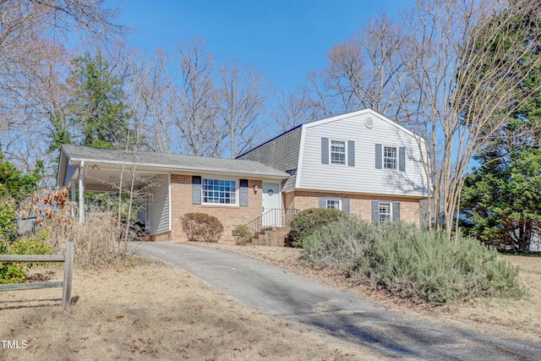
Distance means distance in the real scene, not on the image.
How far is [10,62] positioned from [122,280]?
22.4ft

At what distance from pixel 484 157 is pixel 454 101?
237 inches

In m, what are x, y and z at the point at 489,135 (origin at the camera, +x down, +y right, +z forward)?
(-1.52, 7.46, 15.47)

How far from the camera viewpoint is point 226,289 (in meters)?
8.85

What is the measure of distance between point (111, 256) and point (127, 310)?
3.55 metres

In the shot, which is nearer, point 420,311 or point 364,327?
point 364,327

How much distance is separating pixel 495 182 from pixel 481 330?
13.5 m

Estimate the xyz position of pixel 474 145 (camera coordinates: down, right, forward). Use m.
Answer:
(-1.34, 7.89, 17.59)

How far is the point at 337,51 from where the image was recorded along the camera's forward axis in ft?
107

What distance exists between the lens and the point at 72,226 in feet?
31.8

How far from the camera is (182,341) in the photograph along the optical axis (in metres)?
5.39

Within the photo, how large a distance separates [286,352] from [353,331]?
1.62 m

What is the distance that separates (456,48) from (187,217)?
10848 mm

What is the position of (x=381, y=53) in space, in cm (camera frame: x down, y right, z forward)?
(-860, 754, 3088)

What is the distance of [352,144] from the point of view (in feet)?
64.8

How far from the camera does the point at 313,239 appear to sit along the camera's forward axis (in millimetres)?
12227

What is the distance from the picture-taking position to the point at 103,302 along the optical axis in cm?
705

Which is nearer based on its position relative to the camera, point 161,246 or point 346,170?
point 161,246

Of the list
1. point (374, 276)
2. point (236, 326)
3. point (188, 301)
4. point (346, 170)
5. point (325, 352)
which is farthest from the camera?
point (346, 170)

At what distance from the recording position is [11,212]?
8.02m

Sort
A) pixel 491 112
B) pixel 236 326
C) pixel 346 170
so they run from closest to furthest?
pixel 236 326 → pixel 491 112 → pixel 346 170

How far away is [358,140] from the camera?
1984cm
